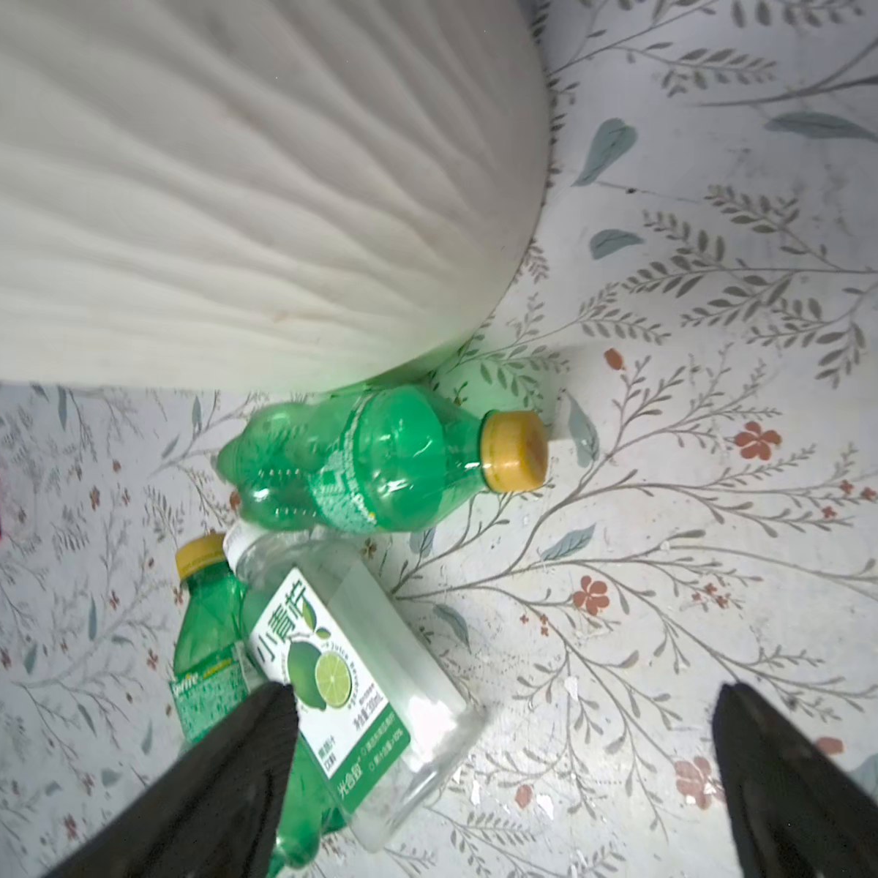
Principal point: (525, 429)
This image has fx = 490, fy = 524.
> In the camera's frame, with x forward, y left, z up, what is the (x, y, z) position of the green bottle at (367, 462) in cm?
[19.5, 5.5, -1.2]
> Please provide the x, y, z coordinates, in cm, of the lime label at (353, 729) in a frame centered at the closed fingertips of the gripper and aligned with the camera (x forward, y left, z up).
[12.3, 6.6, -7.4]
